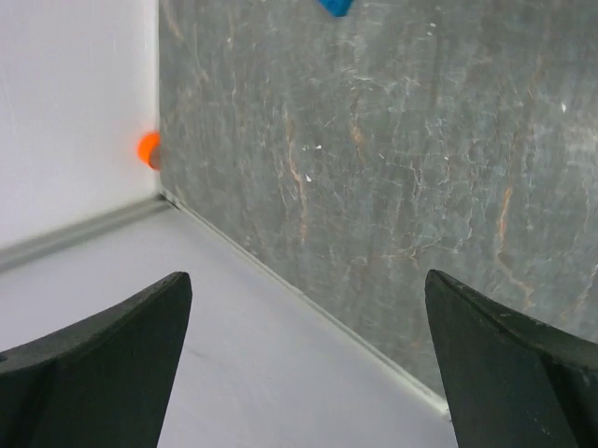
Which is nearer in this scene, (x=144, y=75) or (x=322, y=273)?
(x=322, y=273)

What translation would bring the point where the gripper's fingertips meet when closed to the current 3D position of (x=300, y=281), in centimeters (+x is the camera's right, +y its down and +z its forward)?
(0.0, 6.7, 45.7)

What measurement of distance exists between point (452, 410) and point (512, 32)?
0.317 metres

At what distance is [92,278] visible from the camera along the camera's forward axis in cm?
65.2

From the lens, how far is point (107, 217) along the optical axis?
746 mm

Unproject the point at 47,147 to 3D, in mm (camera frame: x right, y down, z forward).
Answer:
(-373, -113, 607)

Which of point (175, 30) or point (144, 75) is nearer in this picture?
point (175, 30)

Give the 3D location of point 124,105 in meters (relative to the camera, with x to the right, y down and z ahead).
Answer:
(-0.284, -0.193, 0.668)

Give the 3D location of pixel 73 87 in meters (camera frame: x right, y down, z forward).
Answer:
(-0.324, -0.197, 0.588)

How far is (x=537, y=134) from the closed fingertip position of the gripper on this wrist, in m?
0.287

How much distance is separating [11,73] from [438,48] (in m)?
0.519

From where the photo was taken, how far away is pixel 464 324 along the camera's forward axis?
0.107 m

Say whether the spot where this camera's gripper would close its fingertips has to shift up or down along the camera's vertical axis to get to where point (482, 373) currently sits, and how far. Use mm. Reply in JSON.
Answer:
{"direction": "down", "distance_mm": 17}

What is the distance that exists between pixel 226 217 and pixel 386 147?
12.88 inches

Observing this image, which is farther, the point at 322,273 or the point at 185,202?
the point at 185,202

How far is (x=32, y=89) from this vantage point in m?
0.550

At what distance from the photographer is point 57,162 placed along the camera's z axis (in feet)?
2.073

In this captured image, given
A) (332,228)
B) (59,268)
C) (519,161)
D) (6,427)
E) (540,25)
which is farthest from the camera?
(59,268)

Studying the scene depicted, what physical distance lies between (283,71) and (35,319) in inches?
18.97

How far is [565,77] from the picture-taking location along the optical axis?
306mm

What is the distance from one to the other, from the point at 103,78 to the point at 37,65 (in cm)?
9.1

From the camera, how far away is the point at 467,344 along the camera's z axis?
10.5 centimetres

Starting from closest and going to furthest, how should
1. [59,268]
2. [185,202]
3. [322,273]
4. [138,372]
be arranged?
[138,372] < [322,273] < [59,268] < [185,202]

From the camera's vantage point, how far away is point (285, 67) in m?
0.479

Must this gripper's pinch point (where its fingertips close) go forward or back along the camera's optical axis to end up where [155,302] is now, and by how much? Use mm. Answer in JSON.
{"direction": "back", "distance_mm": 36}

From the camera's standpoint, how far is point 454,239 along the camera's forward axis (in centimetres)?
41.8

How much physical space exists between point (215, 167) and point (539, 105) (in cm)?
45.6
